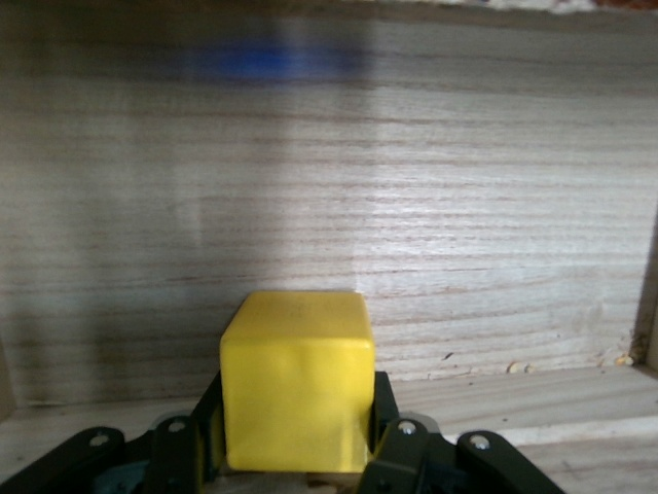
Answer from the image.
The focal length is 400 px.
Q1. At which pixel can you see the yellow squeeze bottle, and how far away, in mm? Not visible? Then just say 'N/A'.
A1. N/A

